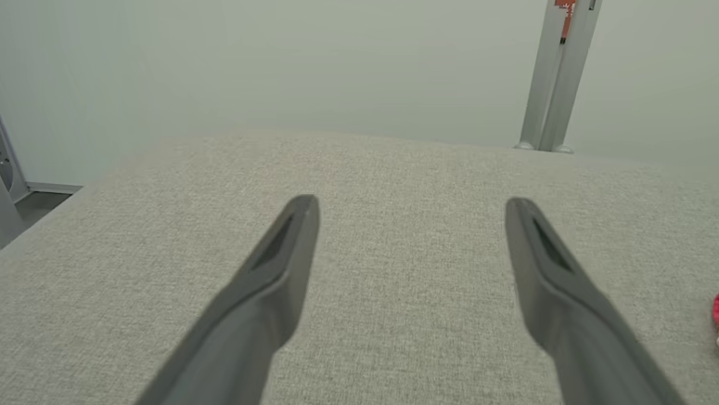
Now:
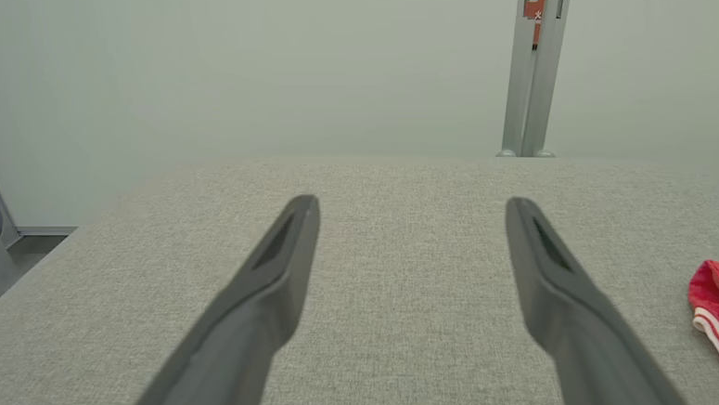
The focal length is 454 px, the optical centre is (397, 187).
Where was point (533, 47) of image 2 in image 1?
[561, 41]
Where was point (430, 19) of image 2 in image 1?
[457, 1]
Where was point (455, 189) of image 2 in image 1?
[472, 178]
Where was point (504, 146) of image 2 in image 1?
[522, 138]
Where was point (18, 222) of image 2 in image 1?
[28, 177]
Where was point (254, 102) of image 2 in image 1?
[271, 74]
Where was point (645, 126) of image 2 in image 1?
[671, 130]
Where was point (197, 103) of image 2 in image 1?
[213, 71]
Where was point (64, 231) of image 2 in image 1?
[72, 190]
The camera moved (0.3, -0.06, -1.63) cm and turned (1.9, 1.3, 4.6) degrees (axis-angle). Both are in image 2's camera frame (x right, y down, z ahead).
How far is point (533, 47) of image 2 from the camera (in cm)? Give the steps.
In image 1: (561, 41)
Lens distortion: small
With the camera's turn undone = (561, 41) rotated by (-1.9, -1.3, -4.6) degrees = (536, 46)
Shift in x = 536 − 533 = 3 px, too small to triangulate
Estimated depth ≈ 73.9 cm
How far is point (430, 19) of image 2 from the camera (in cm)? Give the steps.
In image 1: (457, 1)
Lens distortion: small
With the camera's turn undone = (457, 1) rotated by (-1.9, -1.3, -4.6) degrees = (432, 15)
Shift in y = 15 − 19 = -4 px, too small to triangulate
Estimated depth ≈ 71.1 cm
